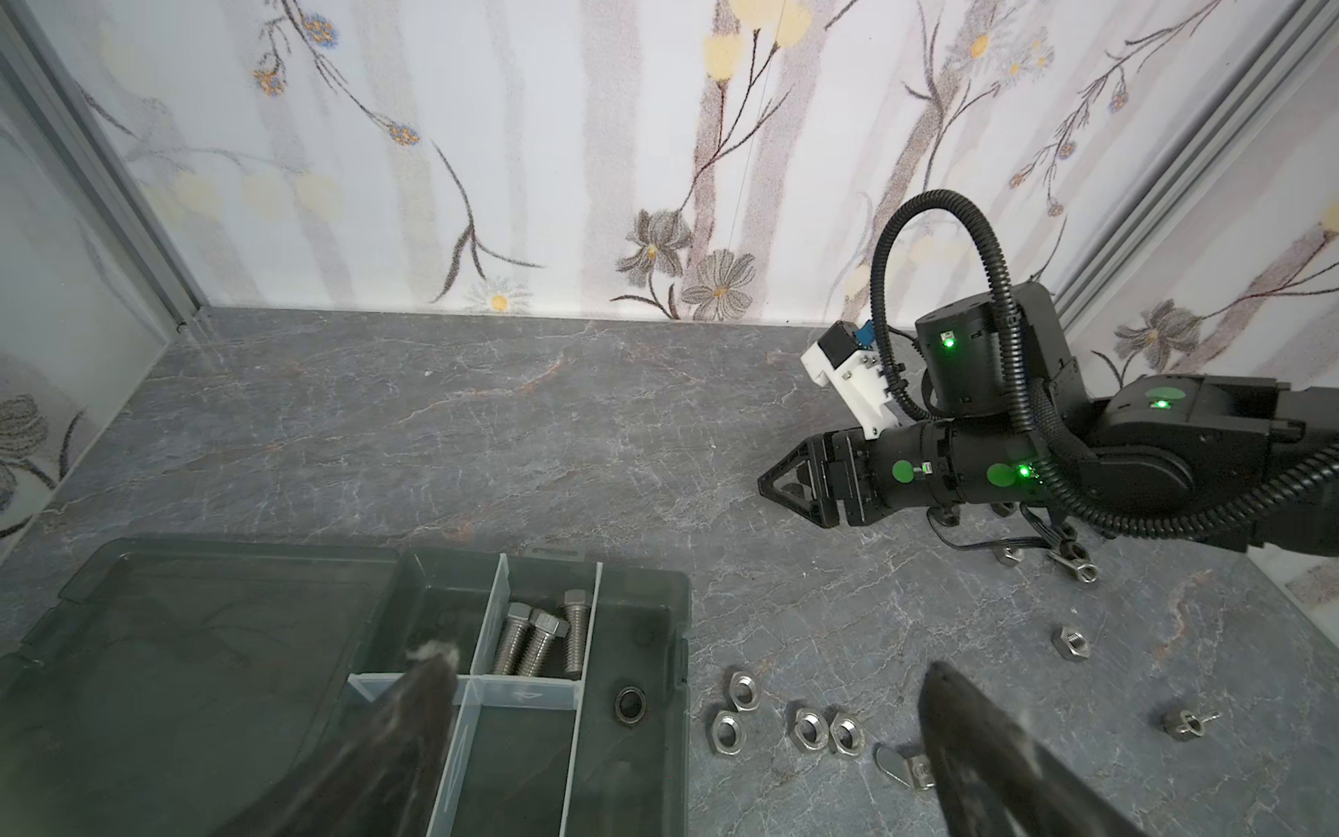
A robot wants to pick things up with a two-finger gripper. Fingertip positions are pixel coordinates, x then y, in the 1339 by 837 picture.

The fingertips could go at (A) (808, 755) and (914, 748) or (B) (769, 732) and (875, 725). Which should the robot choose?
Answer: B

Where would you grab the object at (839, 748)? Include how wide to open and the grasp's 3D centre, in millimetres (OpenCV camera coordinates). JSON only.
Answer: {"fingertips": [[819, 697], [831, 778]], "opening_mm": 46, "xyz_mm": [98, 212, 329]}

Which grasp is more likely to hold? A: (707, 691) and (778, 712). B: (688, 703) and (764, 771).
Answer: A

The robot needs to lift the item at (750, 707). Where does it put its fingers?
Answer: [[728, 654], [730, 787]]

